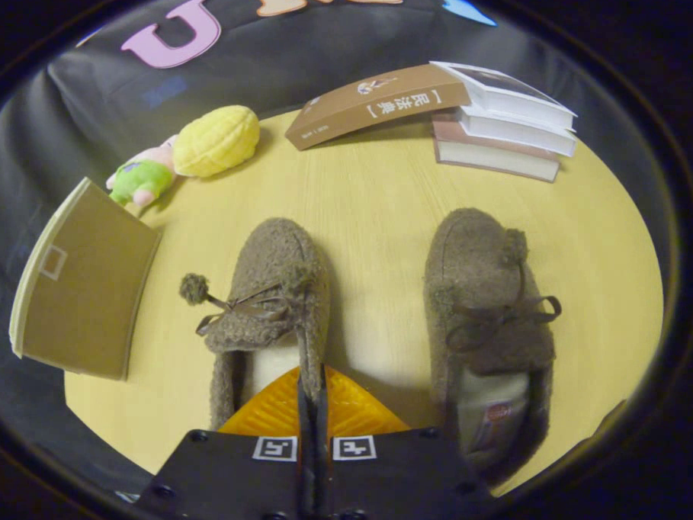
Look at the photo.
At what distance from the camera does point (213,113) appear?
Around 12.5 in.
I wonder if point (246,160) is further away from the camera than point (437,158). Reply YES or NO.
YES.
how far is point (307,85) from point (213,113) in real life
Around 12.5 in.
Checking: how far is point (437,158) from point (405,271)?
Around 6.9 in.
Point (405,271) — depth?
Around 8.9 in.
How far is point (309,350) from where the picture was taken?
Around 5.0 in.
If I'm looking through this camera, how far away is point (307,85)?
Around 19.4 in.
